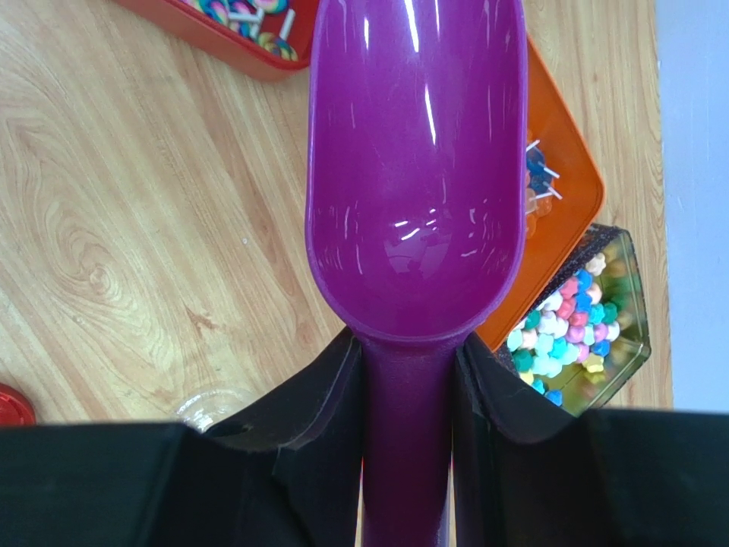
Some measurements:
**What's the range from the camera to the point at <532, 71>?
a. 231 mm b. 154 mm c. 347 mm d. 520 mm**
c. 347 mm

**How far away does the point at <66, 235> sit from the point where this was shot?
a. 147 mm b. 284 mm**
b. 284 mm

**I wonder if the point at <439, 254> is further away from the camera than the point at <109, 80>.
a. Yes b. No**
b. No

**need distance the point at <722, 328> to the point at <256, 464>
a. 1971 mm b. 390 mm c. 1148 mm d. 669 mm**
d. 669 mm

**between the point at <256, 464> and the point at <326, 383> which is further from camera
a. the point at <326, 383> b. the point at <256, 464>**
a. the point at <326, 383>

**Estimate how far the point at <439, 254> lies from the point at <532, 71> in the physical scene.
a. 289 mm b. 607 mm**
a. 289 mm

